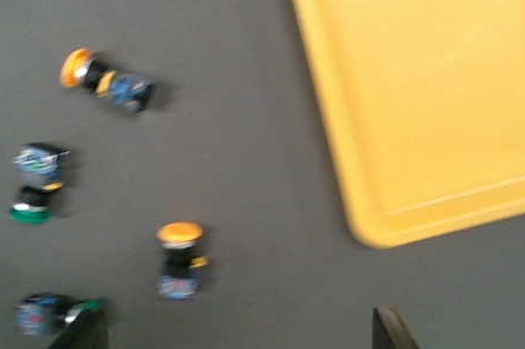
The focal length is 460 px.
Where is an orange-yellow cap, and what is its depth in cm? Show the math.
Position in the image: (79, 56)
Edge pixels: (65, 85), (82, 48)
Span in pixels = √((82 - 65)² + (85 - 48)²) = 41 px
Physical span ≈ 3.9 cm
Distance from the camera = focal length · physical span / span in pixels = 460 · 3.9 / 41 = 43.8 cm
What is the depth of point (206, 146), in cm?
47.2
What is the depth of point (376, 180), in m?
0.472
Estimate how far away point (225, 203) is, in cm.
48.5
